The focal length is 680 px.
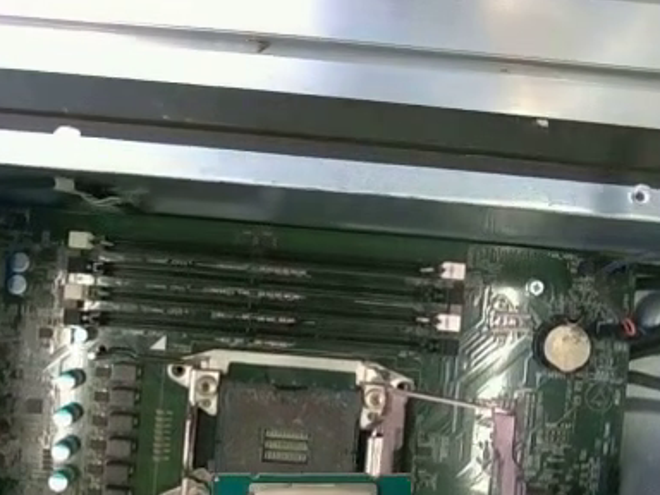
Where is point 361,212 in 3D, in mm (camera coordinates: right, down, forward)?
(11, -12, 242)

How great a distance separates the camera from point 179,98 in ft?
0.441

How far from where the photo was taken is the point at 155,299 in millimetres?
277

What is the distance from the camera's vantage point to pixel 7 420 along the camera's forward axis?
268 mm

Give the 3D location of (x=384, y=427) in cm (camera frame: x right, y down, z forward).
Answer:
(2.2, 7.4, 27.8)

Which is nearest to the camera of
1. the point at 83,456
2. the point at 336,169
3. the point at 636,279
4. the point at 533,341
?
the point at 336,169

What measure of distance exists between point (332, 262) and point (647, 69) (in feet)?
0.575

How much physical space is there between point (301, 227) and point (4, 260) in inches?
4.92

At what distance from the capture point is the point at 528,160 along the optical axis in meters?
0.142

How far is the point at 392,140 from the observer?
0.456 ft

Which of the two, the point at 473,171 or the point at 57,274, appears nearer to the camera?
the point at 473,171

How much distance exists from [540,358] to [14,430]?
224 mm

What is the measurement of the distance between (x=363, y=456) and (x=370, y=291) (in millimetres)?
69

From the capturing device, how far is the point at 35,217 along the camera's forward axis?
0.910 feet

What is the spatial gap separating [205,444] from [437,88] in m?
0.189

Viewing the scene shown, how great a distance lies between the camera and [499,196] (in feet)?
0.466

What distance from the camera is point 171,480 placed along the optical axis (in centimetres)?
27.3

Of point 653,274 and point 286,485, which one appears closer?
point 286,485

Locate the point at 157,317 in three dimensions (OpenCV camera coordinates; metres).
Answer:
(-0.072, 0.029, 0.277)

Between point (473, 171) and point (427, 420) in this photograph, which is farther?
point (427, 420)

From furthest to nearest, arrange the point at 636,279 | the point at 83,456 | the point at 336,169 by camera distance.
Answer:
the point at 636,279
the point at 83,456
the point at 336,169

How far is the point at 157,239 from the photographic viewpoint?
28.0 centimetres

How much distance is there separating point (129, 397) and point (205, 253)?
0.067m
